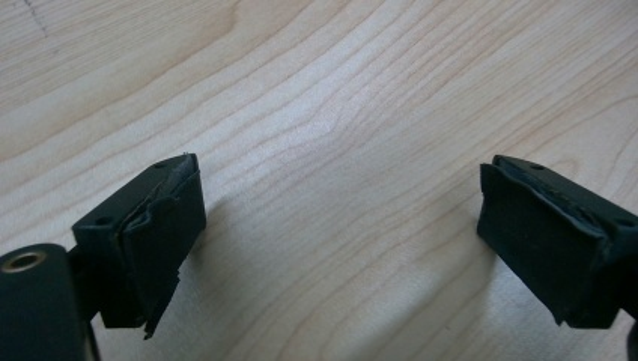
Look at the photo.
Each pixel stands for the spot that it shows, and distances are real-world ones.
From pixel (214,140) to pixel (565,62) it is 135 mm.
The distance from the camera to pixel (250,286) comes out to 91 mm.
As far as I can tell, pixel (358,167) is 106 mm from the camera.
The range from the camera to pixel (107,86) is 118 mm.
